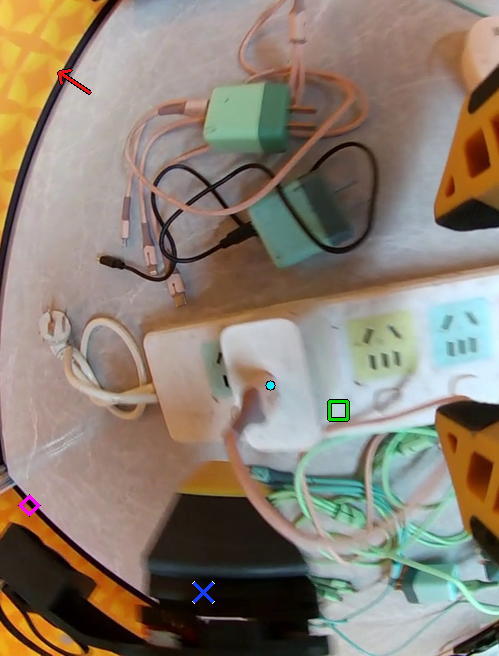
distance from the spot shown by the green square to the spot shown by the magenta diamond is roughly 23 inches
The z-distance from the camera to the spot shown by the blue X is 3 inches.
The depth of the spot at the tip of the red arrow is 10 inches.
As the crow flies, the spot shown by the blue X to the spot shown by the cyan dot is 3 inches.
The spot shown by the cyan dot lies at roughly 5 inches from the camera.
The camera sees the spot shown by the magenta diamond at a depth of 16 inches.
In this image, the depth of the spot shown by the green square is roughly 7 inches.
